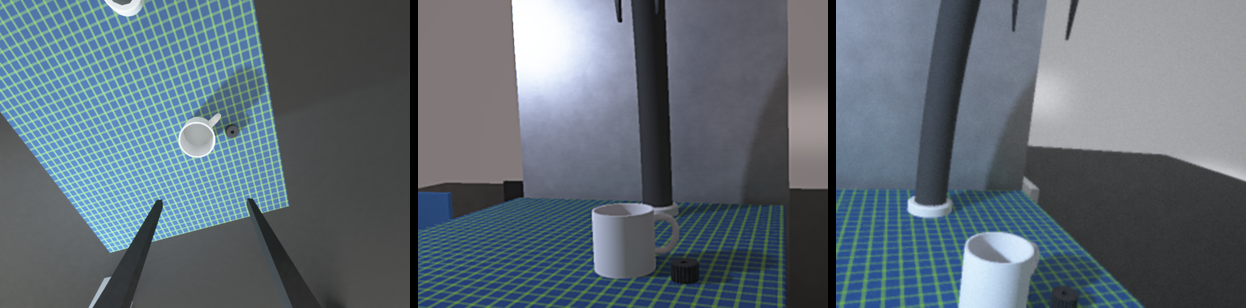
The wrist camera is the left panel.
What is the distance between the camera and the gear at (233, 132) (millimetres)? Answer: 436 mm.
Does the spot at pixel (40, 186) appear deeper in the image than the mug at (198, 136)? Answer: Yep.
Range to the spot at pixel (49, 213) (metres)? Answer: 1.328 m.
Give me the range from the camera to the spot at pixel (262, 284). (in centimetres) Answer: 168.4 cm.
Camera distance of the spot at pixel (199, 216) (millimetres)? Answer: 563 mm.
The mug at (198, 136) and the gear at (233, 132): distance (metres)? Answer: 0.100 m.
